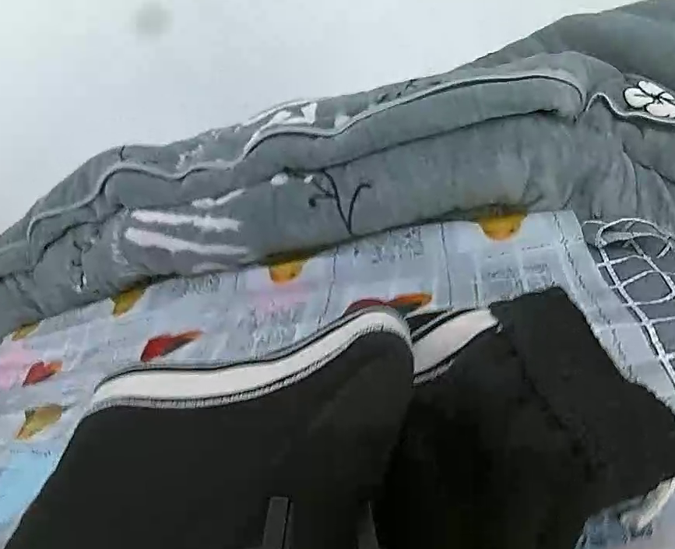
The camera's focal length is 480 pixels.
Is distance camera to the spot at column 652, row 548 smaller than 36 centimetres?
(A) Yes (B) No
(A)
How far does the spot at column 154, row 177 sit from the spot at column 304, row 328?
(A) 33.0 centimetres (B) 58.8 centimetres
(A)
Depth reading at the spot at column 154, row 177?
(A) 107.7 centimetres (B) 35.3 centimetres (C) 61.6 centimetres
(C)
Given the spot at column 513, row 307 and the spot at column 304, row 328, return the one closer to the camera.
(A) the spot at column 513, row 307 (B) the spot at column 304, row 328
(A)
Under 70 centimetres from the camera, the spot at column 666, row 71?
(A) Yes (B) No
(A)
